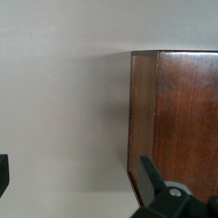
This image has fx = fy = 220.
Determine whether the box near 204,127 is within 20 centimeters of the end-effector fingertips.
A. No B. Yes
A
